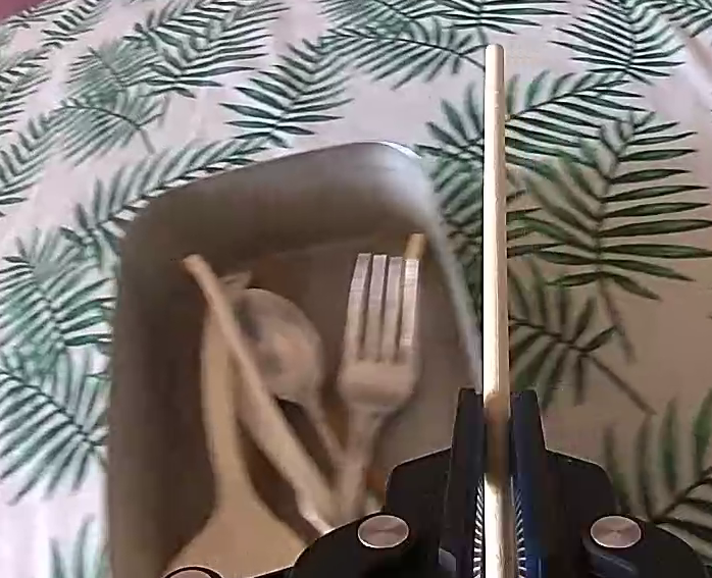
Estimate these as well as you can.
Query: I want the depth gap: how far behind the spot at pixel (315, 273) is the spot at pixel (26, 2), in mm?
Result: 604
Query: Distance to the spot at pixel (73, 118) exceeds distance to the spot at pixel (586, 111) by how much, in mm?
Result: 90
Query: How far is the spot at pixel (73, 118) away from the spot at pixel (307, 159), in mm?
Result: 246
